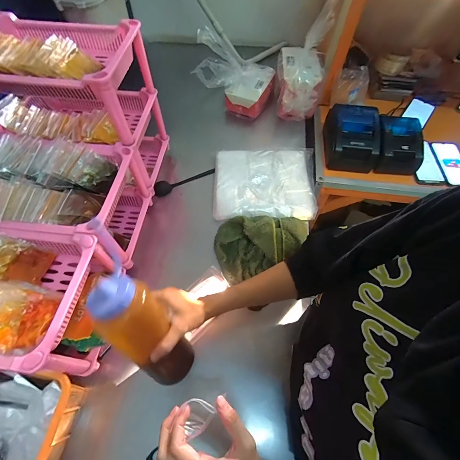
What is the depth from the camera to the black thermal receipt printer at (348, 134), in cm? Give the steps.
Opposite edges: (351, 105), (351, 172)
Real size parallel to the image plane ≈ 19.1 cm
Size in the image = 172 − 105 = 67 px
Focal length ≈ 260 px
Distance from the camera = focal length × real size / size in the image = 260 × 19.1 / 67 = 74.1 cm
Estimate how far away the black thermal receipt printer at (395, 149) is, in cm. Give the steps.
Opposite edges: (398, 117), (398, 175)
Real size parallel to the image plane ≈ 16.5 cm
Size in the image = 175 − 117 = 58 px
Distance from the camera = focal length × real size / size in the image = 260 × 16.5 / 58 = 74.0 cm
